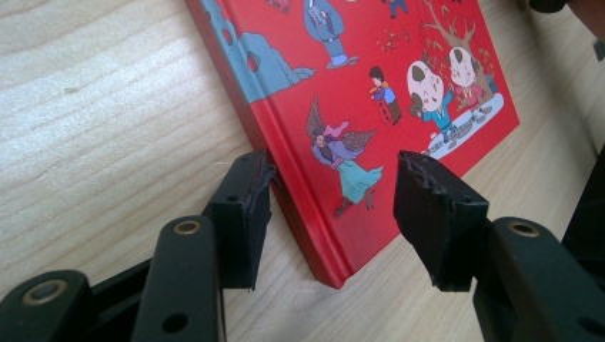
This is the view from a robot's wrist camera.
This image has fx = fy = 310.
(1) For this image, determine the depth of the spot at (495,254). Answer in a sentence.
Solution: From where the picture was taken, the spot at (495,254) is about 2.5 inches away.
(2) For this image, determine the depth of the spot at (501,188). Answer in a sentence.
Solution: From where the picture was taken, the spot at (501,188) is about 7.9 inches away.
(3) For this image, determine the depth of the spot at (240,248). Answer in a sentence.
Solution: From where the picture was taken, the spot at (240,248) is about 2.8 inches away.
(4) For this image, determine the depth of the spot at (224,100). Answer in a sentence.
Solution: From where the picture was taken, the spot at (224,100) is about 4.2 inches away.
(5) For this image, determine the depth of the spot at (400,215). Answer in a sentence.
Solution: From where the picture was taken, the spot at (400,215) is about 3.8 inches away.
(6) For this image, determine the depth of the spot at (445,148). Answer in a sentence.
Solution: From where the picture was taken, the spot at (445,148) is about 6.0 inches away.
